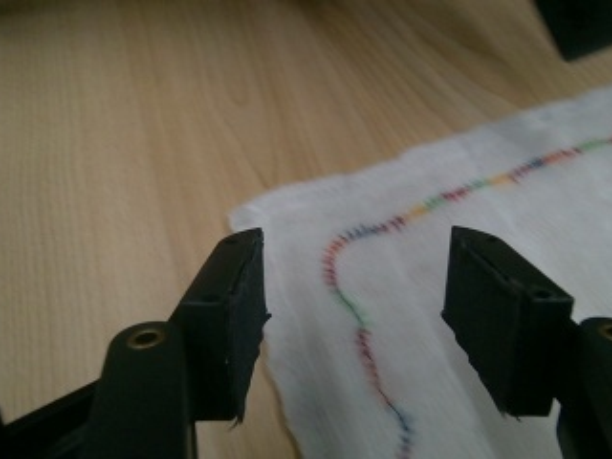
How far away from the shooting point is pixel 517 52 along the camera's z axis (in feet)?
0.693

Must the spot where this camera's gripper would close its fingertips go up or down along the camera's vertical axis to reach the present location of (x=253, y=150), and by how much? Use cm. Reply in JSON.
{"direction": "up", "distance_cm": 4.0}

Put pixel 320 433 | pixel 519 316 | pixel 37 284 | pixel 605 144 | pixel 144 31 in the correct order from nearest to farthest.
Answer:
pixel 519 316
pixel 320 433
pixel 37 284
pixel 605 144
pixel 144 31

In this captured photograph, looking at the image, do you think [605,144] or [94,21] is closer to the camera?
[605,144]

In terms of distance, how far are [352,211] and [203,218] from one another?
5.7 centimetres

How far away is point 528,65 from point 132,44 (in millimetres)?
198

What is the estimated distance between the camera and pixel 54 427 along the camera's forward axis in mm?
63

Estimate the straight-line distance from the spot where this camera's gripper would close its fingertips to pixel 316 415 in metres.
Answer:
0.053

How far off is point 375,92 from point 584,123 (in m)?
0.099

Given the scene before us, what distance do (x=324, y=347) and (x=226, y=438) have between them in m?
0.040

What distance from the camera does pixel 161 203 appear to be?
0.161m

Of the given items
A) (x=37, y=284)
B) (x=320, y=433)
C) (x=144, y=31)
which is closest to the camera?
(x=320, y=433)

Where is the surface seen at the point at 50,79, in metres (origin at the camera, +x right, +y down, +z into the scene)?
(-0.116, -0.068, 0.192)

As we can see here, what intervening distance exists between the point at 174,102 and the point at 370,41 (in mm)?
102

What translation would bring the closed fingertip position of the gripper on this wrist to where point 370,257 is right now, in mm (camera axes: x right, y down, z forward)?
(10, 4, 40)

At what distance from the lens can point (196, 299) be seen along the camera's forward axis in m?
0.071

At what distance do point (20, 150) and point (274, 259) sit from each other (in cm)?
11.5

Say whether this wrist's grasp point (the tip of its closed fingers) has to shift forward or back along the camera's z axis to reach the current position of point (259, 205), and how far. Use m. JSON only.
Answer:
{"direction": "forward", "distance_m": 0.050}

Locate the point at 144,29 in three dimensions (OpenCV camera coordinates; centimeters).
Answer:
(-8.1, -10.1, 21.1)

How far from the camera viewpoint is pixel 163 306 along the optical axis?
0.465 feet

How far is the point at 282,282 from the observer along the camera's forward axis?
0.147 meters

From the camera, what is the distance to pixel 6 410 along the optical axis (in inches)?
4.94

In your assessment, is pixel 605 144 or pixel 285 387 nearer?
pixel 285 387

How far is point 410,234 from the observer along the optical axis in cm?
15.7

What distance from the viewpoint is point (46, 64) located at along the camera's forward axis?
0.647 ft

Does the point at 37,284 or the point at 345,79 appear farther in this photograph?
the point at 345,79

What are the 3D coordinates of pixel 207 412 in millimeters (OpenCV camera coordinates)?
(-17, 32, 74)
